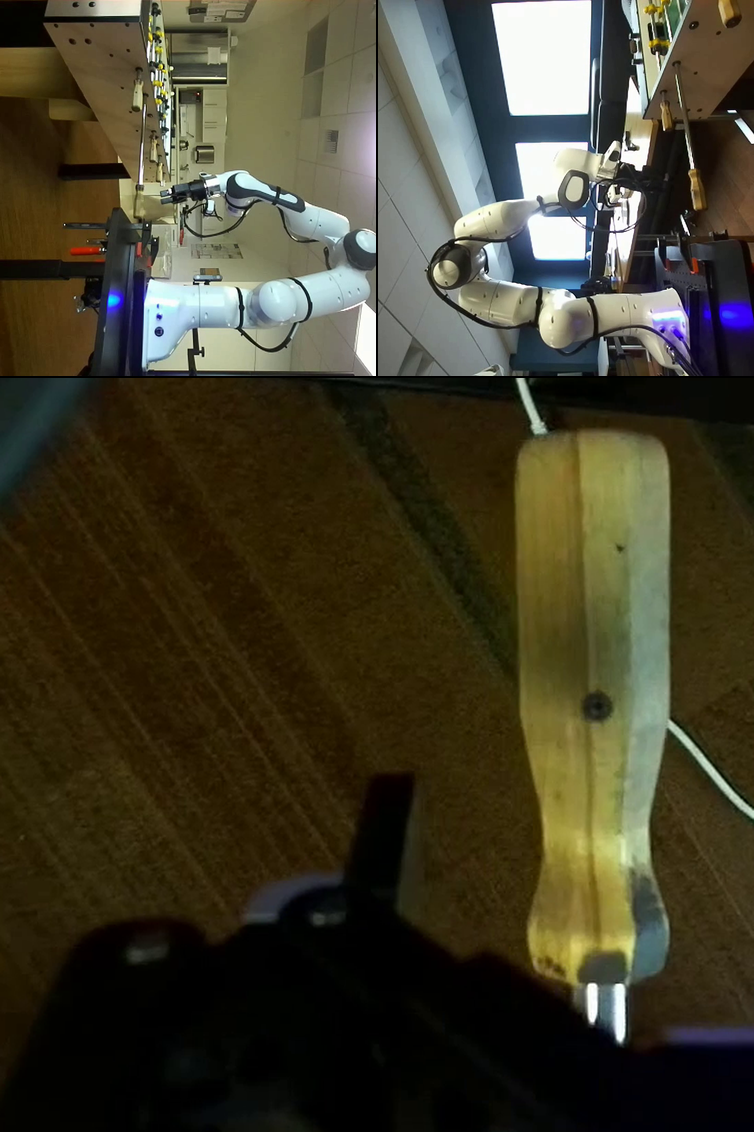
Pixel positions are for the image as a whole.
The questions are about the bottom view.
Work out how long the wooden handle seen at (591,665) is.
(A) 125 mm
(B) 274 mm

A

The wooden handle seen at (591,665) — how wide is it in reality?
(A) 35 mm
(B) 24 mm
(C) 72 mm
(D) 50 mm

A

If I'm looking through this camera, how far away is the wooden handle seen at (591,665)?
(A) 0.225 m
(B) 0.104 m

A

